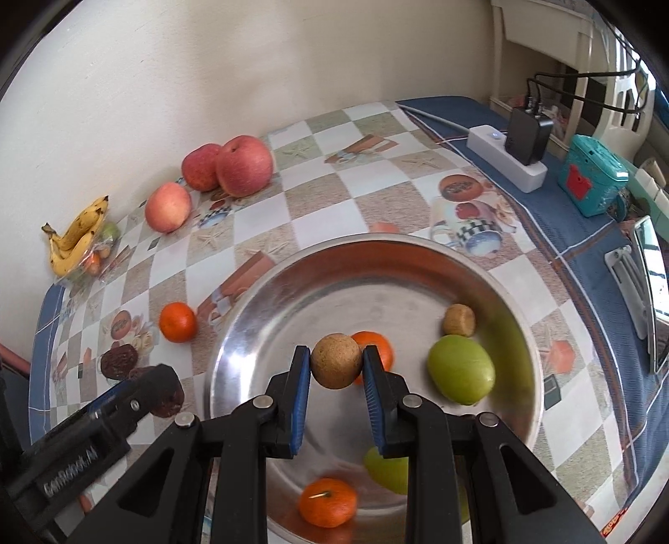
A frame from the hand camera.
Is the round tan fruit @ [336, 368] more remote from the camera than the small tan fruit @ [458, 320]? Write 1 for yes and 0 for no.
0
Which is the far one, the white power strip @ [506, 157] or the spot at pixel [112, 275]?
the spot at pixel [112, 275]
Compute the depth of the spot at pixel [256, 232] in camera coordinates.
257 mm
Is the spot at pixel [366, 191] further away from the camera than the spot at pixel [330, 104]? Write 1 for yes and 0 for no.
0
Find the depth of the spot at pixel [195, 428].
61 mm
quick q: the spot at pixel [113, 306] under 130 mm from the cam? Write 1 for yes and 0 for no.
0
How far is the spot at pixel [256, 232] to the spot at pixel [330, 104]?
297 mm
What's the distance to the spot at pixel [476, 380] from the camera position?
130 mm
